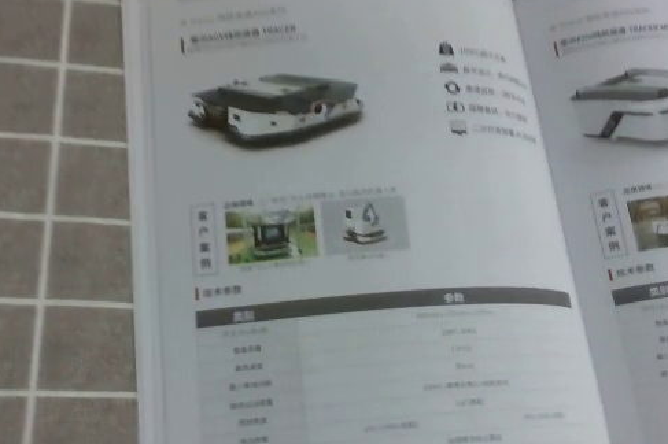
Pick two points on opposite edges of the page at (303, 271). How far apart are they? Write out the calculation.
Actual size ≈ 20.9 cm
Endpoints: (136, 290), (562, 242)
Size in pixels = √((562 - 136)² + (290 - 242)²) = 429 px
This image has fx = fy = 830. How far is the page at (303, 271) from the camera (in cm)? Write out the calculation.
Distance = focal length · actual size / size in pixels = 830 · 20.9 / 429 = 40.4 cm
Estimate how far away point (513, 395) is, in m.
0.382
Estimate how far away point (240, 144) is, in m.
0.393
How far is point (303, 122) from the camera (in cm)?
39.6
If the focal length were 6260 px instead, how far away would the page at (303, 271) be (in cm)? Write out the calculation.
Distance = focal length · actual size / size in pixels = 6260 · 20.9 / 429 = 305.0 cm
